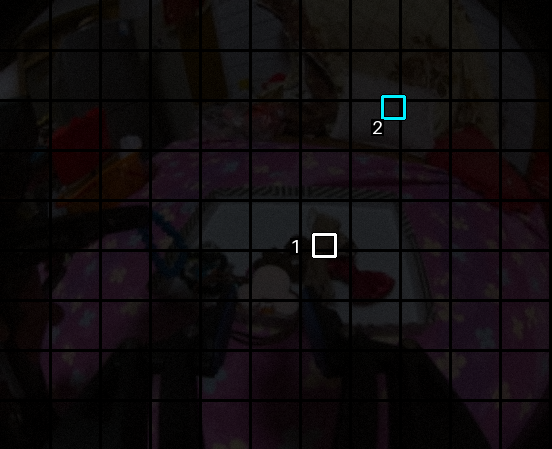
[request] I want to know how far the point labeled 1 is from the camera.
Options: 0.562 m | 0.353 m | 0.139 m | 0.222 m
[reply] 0.222 m
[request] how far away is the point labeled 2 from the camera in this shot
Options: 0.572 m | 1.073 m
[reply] 0.572 m
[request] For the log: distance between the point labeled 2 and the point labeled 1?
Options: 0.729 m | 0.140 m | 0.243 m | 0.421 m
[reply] 0.729 m
